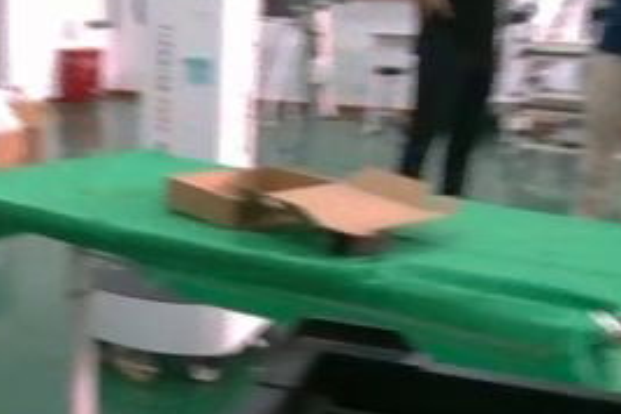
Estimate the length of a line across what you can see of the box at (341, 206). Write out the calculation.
Real size ≈ 44.7 cm
Opposite edges: (168, 202), (454, 209)
Size in pixels = √((454 − 168)² + (209 − 202)²) = 286 px
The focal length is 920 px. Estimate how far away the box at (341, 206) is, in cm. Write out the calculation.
Distance from the camera = focal length × real size / size in pixels = 920 × 44.7 / 286 = 143.8 cm
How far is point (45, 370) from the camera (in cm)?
265.4
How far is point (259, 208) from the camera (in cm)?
137.1
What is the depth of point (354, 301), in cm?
115.7
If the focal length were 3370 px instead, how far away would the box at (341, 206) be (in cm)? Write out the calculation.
Distance from the camera = focal length × real size / size in pixels = 3370 × 44.7 / 286 = 526.7 cm
